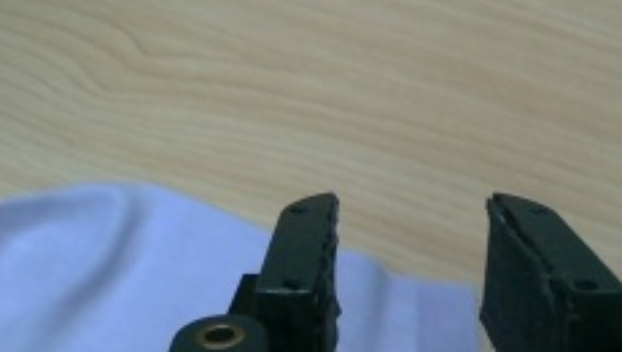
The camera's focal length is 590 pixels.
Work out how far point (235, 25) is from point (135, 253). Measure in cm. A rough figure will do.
12 centimetres.
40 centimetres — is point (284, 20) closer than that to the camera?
Yep.
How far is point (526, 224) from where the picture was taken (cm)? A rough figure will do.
9 centimetres.
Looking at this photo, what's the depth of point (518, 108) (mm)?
223 millimetres.
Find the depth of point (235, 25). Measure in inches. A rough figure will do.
11 inches.
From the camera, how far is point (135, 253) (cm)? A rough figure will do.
19 centimetres.
